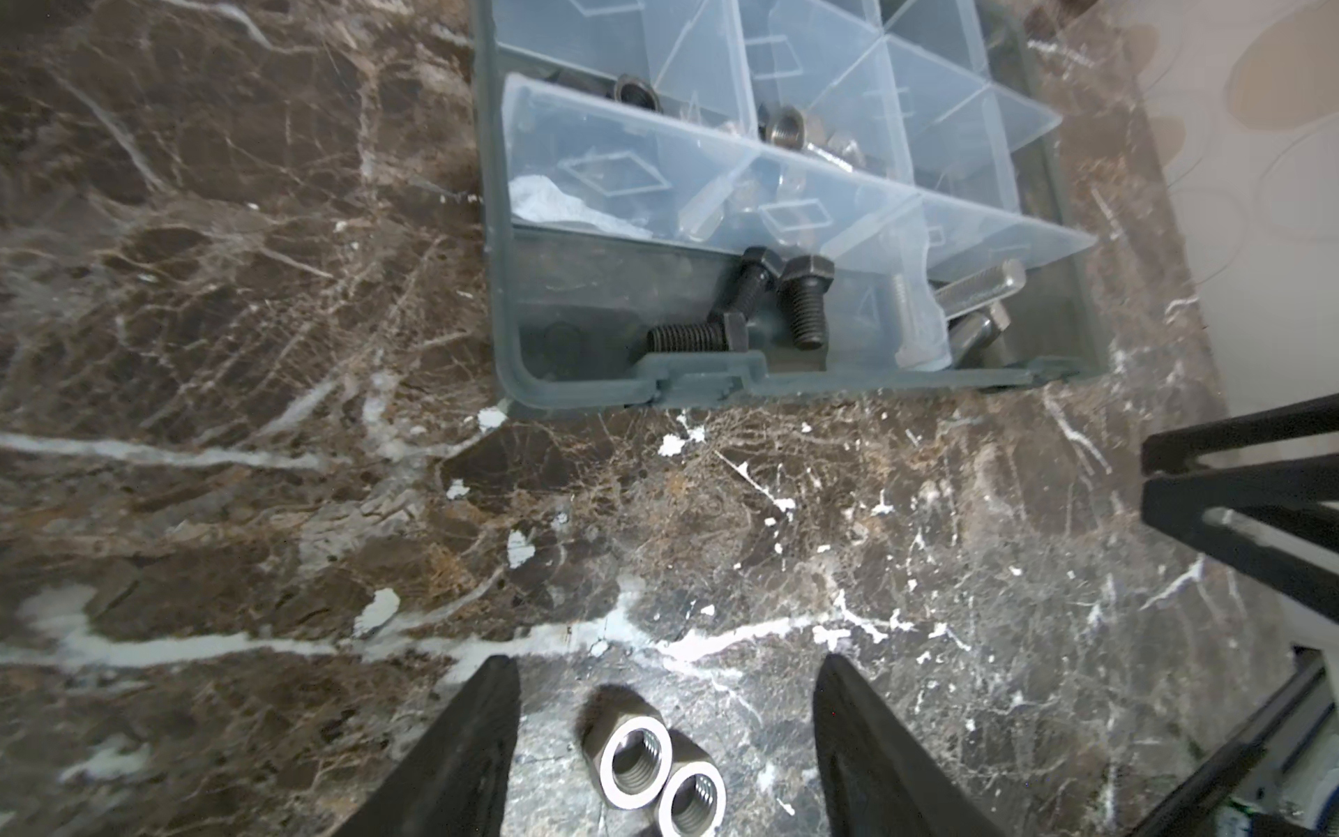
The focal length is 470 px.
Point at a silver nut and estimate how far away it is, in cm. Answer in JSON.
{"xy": [625, 742], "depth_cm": 14.4}
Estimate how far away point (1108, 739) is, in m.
0.270
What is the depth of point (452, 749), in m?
0.069
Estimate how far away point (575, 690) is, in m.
0.146
